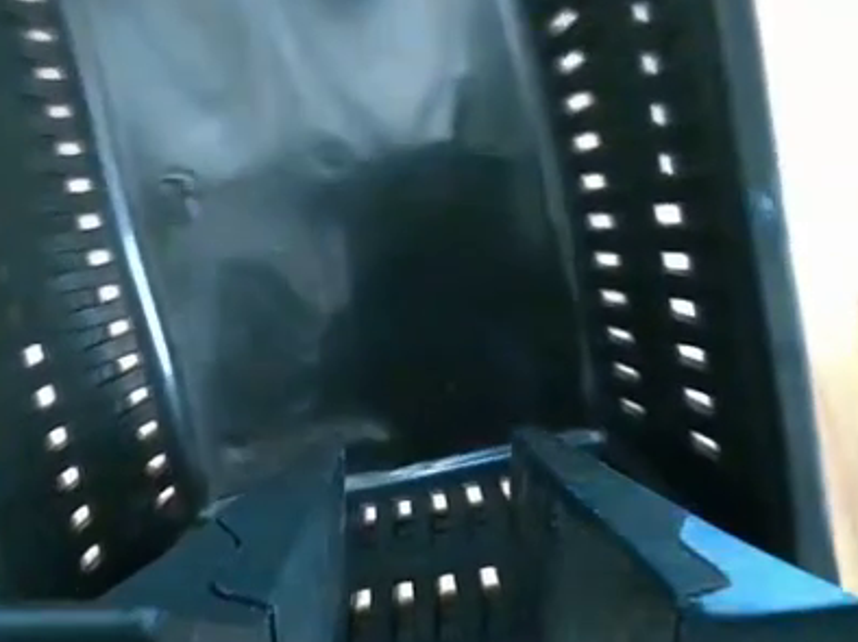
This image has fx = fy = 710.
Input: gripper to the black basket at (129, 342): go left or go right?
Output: Left.
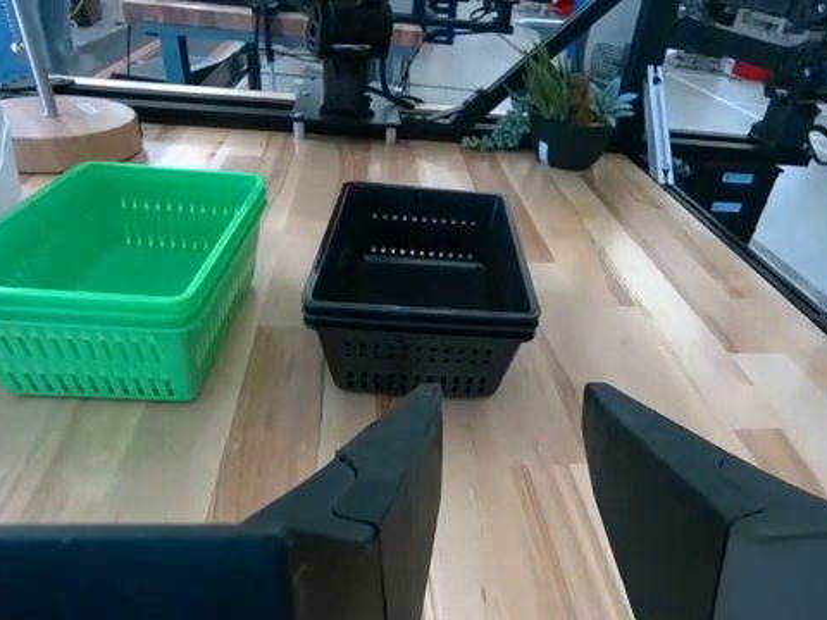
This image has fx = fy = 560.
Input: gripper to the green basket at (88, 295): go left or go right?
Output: Left.
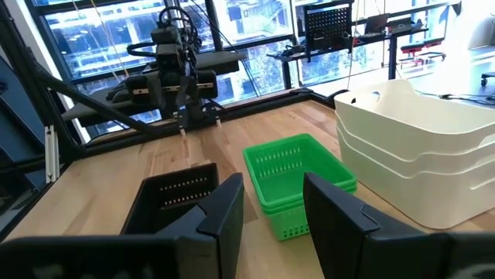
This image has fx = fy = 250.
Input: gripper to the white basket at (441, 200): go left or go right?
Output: Right.
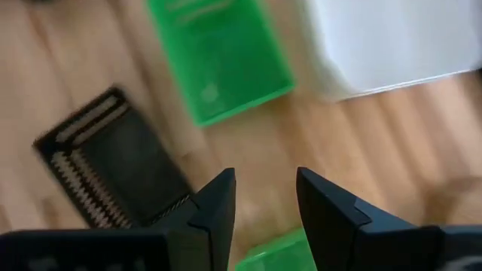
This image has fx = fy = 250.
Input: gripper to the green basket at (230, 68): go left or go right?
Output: Left.
